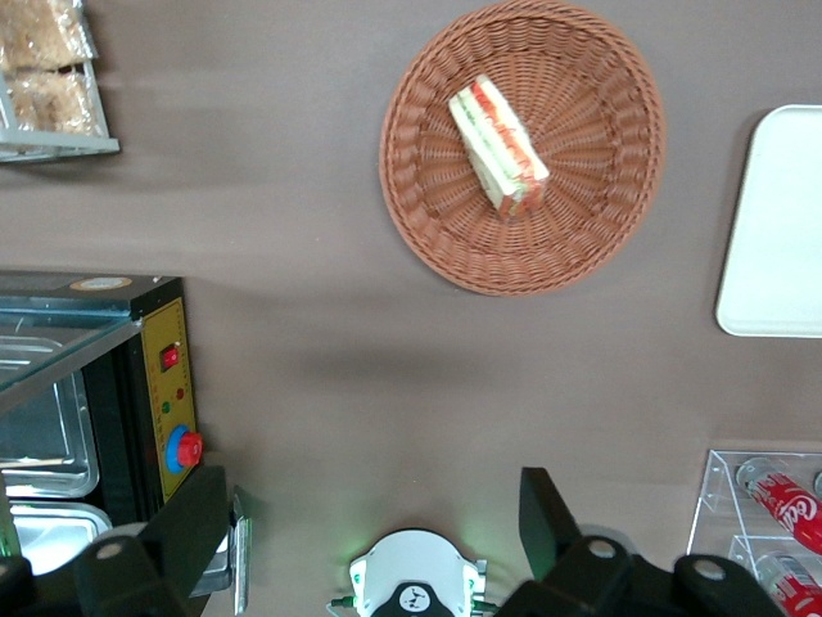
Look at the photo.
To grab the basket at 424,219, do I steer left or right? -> right
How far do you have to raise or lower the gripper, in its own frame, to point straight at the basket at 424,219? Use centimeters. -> 9.3 centimeters up
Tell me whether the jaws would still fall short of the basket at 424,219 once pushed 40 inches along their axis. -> no
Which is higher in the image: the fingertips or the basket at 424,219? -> the basket at 424,219
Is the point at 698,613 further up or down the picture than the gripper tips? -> down
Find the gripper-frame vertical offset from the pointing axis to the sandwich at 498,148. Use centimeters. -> 15.6 centimeters up
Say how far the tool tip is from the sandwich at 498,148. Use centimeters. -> 38.0 centimeters
